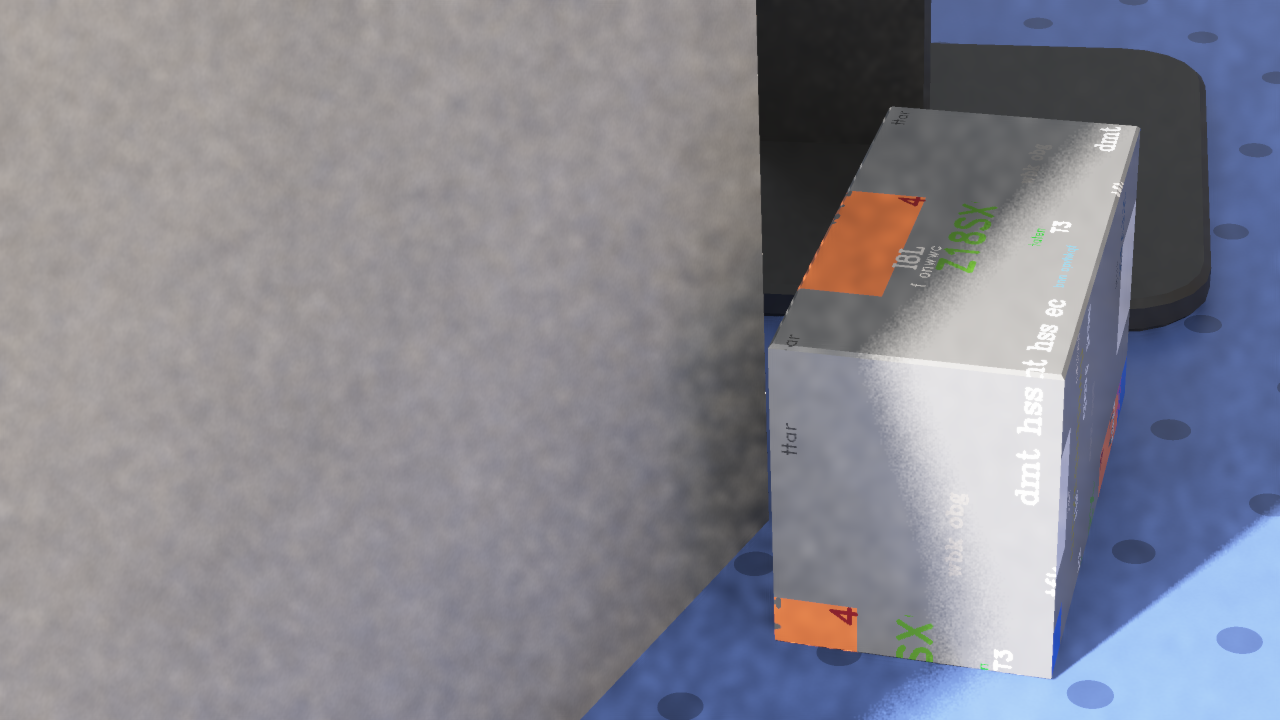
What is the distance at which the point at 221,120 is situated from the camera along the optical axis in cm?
37.8

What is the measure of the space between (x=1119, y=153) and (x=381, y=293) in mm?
221

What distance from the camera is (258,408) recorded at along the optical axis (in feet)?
1.323

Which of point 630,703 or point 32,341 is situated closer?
point 32,341

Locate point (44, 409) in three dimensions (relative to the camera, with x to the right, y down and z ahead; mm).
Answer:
(-86, 7, 358)

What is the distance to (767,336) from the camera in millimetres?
664

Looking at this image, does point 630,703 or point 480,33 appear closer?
point 480,33

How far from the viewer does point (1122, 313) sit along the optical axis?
1.964ft

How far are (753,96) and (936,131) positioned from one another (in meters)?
0.077

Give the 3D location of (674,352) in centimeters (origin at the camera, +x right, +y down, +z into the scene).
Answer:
(0.7, -0.2, 52.7)

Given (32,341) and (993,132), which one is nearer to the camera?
(32,341)

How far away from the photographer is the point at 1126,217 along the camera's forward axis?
0.582 meters

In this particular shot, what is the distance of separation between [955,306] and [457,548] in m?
0.122

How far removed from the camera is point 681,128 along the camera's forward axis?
507 mm

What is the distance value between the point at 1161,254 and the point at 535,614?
0.819ft

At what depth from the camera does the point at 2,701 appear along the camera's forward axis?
0.365 m

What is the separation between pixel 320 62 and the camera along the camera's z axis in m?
0.397
